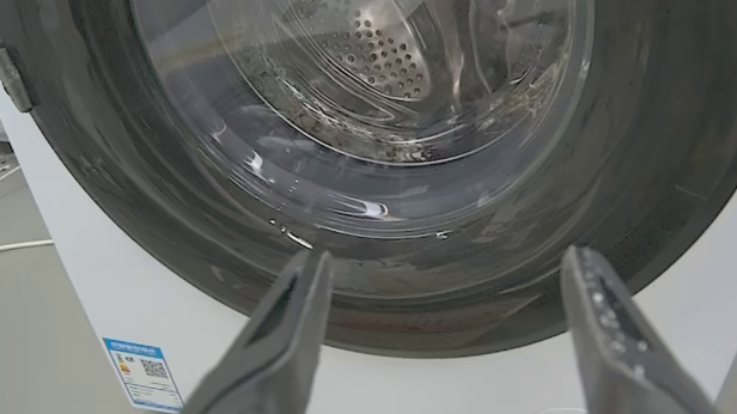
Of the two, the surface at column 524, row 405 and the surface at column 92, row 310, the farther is the surface at column 92, row 310.
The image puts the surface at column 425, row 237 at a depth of 0.441 meters.
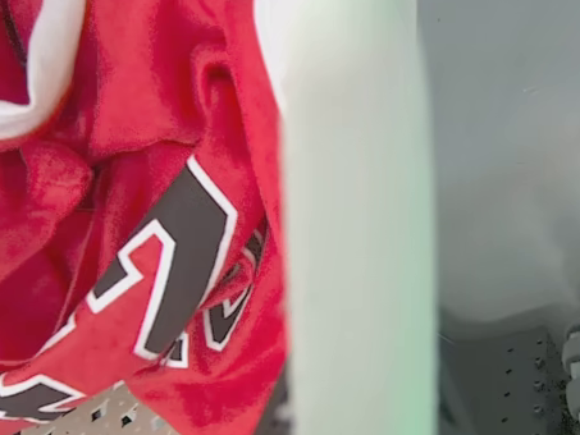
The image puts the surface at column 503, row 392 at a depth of 0.367 meters.
